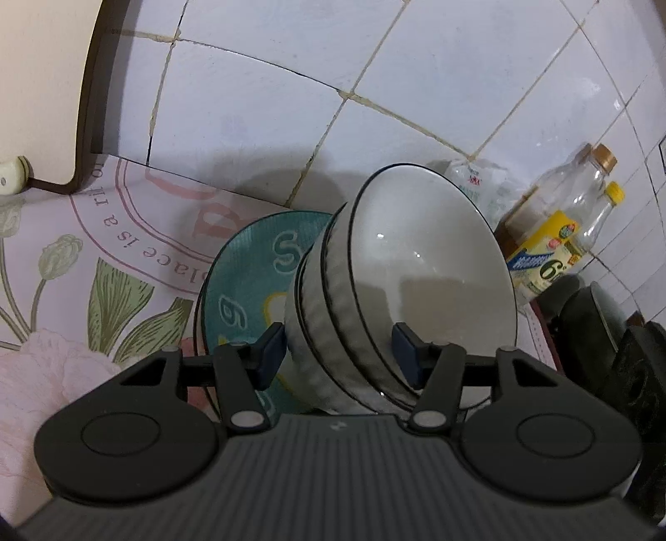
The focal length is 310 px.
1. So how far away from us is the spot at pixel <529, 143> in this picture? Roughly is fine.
Around 0.28 metres
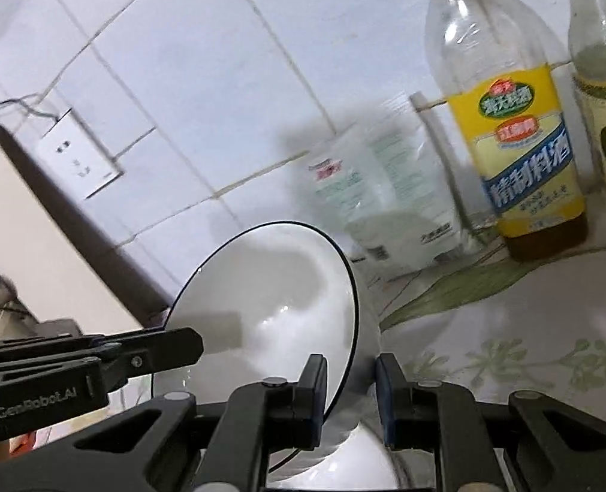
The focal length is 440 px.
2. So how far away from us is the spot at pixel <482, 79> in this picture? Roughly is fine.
Around 0.25 metres
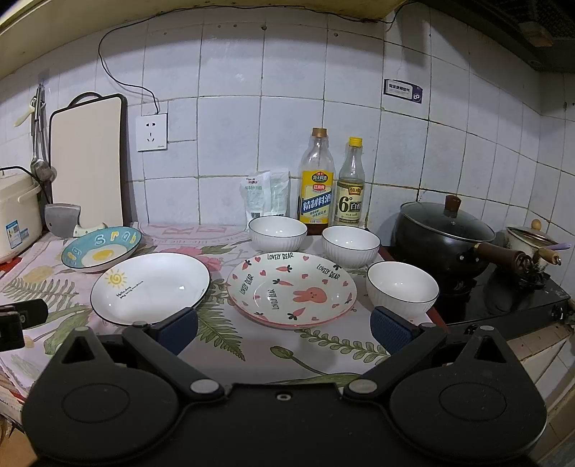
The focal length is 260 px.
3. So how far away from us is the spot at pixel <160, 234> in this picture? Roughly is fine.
Around 0.62 metres
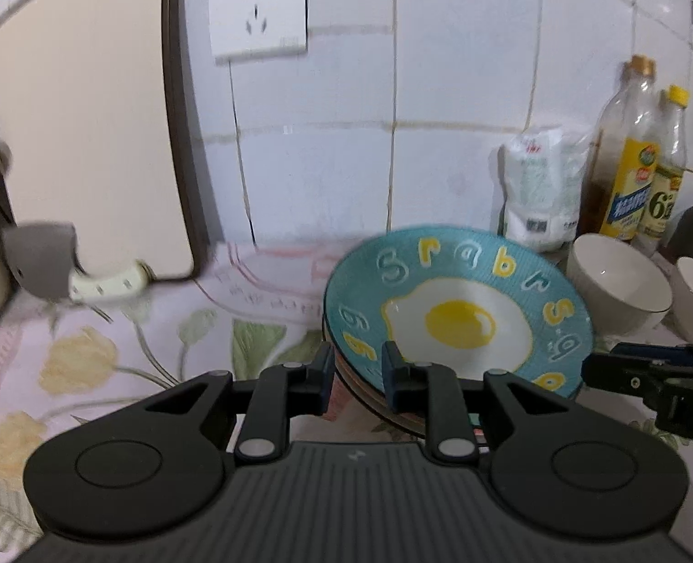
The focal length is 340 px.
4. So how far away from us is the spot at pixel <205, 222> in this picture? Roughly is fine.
Around 0.36 metres
